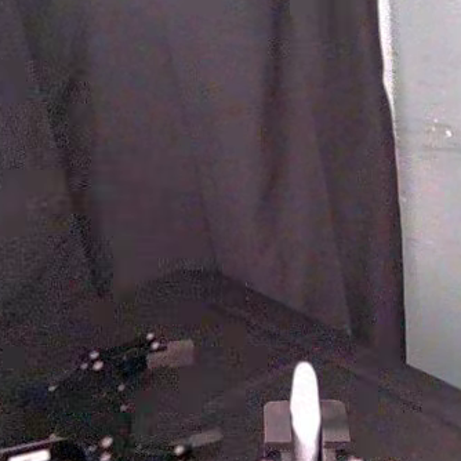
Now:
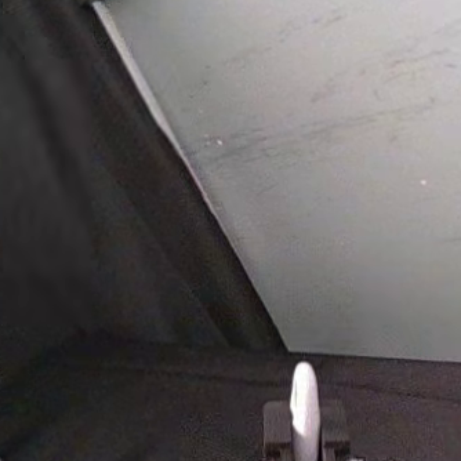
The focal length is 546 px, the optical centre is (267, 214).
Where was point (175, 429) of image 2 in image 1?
[377, 458]
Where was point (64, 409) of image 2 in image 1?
[213, 357]
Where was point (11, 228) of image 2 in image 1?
[196, 137]
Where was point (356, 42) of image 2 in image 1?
out of view
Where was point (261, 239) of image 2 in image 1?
[439, 249]
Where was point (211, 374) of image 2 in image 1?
[421, 406]
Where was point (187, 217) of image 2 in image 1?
[372, 195]
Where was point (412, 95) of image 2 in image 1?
out of view
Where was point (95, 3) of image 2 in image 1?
out of view
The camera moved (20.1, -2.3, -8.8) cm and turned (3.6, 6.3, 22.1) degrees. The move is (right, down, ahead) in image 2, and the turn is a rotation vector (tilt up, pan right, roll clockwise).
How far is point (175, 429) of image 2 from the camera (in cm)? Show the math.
Match in image 1: (377, 458)
Lens distortion: small
Without the rotation = (377, 458) rotated by (-3.6, -6.3, -22.1) degrees = (409, 444)
Shift in x = 409 - 175 = 234 px
Pixels from centre = 409 - 267 = 142 px
Depth = (focal length * move right - pixels from centre * move ahead) / shift = (546 * 20.1 - 142 * (-8.8)) / 234 = (10974.6 - (-1249.6)) / 234 = 12224.2 / 234 = 52.2 cm
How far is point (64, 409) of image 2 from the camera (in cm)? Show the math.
Match in image 1: (213, 357)
Lens distortion: small
Without the rotation = (213, 357) rotated by (-3.6, -6.3, -22.1) degrees = (218, 417)
Shift in x = 218 - 64 = 154 px
Pixels from centre = 218 - 267 = -49 px
Depth = (focal length * move right - pixels from centre * move ahead) / shift = (546 * 20.1 - (-49) * (-8.8)) / 154 = (10974.6 - 431.2) / 154 = 10543.4 / 154 = 68.5 cm
